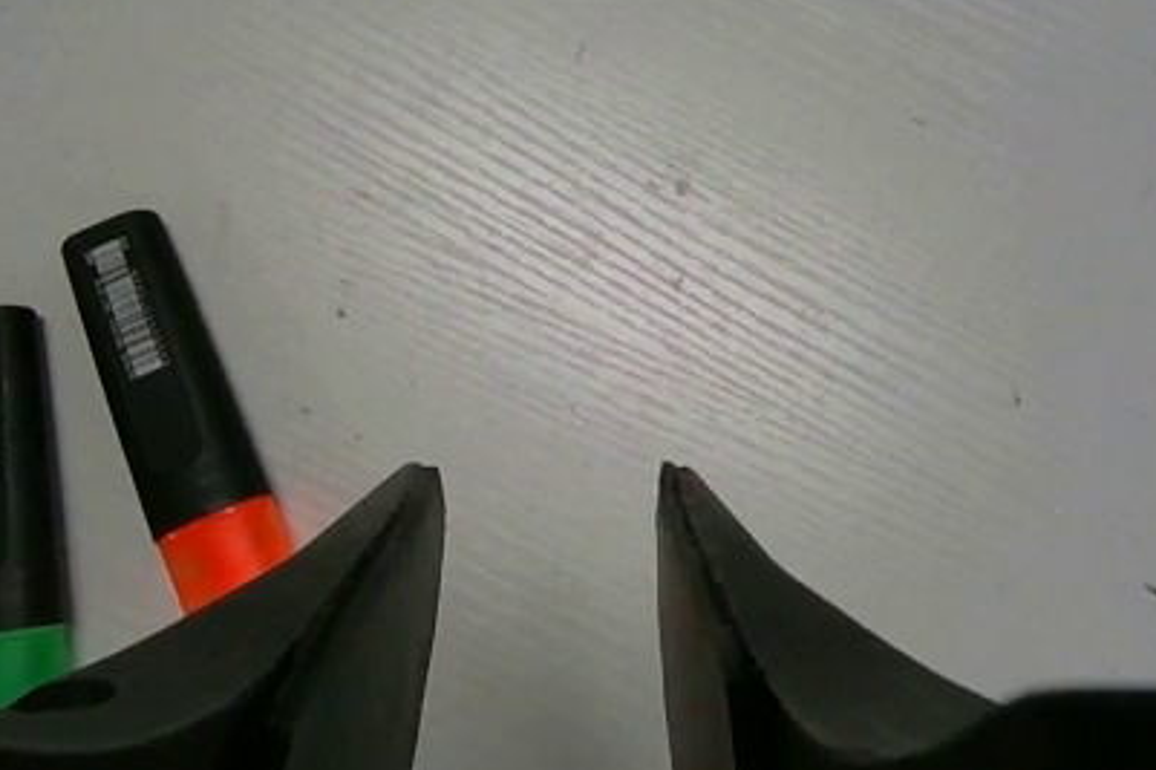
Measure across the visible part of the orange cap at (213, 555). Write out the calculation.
Actual size ≈ 2.7 cm
Endpoints: (171, 577), (284, 520)
Apparent size = sqrt((284 - 171)^2 + (577 - 520)^2) = 127 px
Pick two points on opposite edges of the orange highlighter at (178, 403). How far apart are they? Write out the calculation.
Actual size ≈ 2.6 cm
Endpoints: (117, 428), (230, 382)
Apparent size = sqrt((230 - 117)^2 + (428 - 382)^2) = 122 px
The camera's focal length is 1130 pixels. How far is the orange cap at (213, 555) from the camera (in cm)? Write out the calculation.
Distance = focal length * actual size / apparent size = 1130 * 2.7 / 127 = 24.0 cm
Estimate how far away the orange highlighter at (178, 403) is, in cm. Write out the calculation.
Distance = focal length * actual size / apparent size = 1130 * 2.6 / 122 = 24.1 cm
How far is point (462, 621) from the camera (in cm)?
25.4
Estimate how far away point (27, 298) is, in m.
0.265
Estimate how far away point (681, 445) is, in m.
0.257
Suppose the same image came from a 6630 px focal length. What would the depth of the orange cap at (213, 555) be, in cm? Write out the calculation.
Distance = focal length * actual size / apparent size = 6630 * 2.7 / 127 = 141.0 cm
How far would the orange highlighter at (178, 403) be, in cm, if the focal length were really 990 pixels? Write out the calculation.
Distance = focal length * actual size / apparent size = 990 * 2.6 / 122 = 21.1 cm
